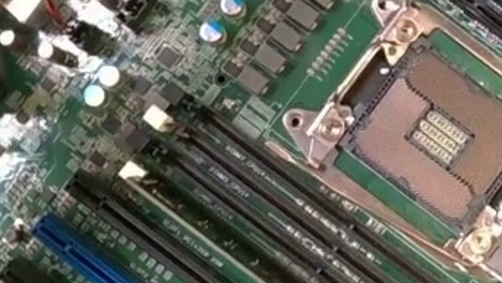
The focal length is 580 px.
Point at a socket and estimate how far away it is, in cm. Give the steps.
Position in the image: (447, 137)
Opposite edges: (403, 189), (476, 88)
Span in pixels = sqrt((476 - 403)**2 + (189 - 88)**2) = 125 px
Real span ~ 4.8 cm
Distance = focal length * real span / span in pixels = 580 * 4.8 / 125 = 22.3 cm
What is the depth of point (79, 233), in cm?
21.9
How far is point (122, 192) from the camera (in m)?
0.222
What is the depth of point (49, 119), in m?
0.223
